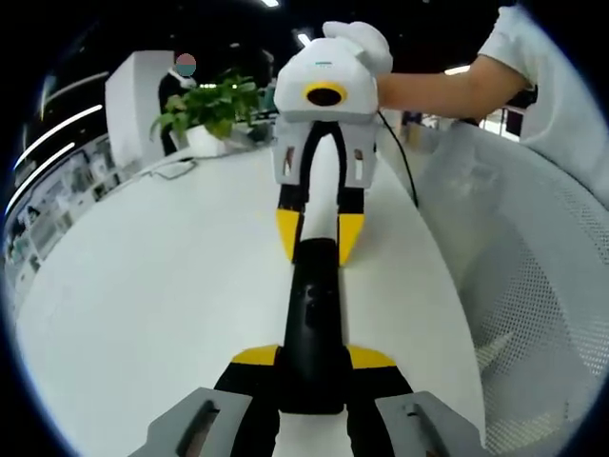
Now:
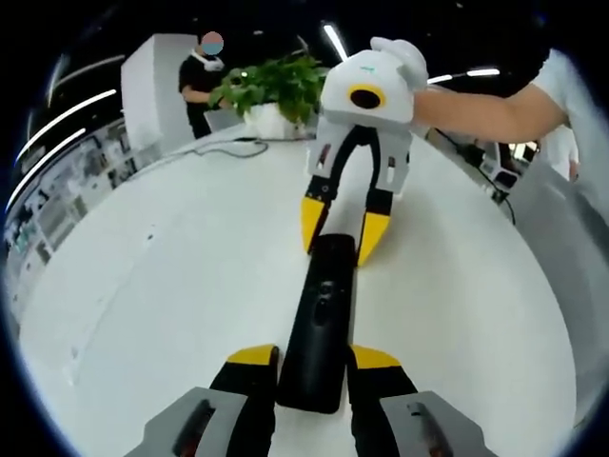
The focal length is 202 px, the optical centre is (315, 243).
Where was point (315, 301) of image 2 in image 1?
moved
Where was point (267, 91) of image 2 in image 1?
[190, 118]
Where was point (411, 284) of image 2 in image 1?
[186, 276]
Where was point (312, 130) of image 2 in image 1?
[236, 145]
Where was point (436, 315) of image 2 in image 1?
[186, 304]
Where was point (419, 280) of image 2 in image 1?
[194, 273]
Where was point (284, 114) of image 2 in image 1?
[211, 134]
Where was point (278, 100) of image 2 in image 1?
[201, 123]
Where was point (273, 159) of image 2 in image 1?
[189, 178]
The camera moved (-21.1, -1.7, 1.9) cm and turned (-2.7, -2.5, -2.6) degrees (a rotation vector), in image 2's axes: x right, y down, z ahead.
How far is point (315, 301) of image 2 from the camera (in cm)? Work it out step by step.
Same point in image 1: it moved, so can't triangulate
Depth ≈ 13.9 cm
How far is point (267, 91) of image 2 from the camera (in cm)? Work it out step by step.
Same point in image 1: (190, 118)
Lens distortion: too large to triangulate
Depth ≈ 41.6 cm
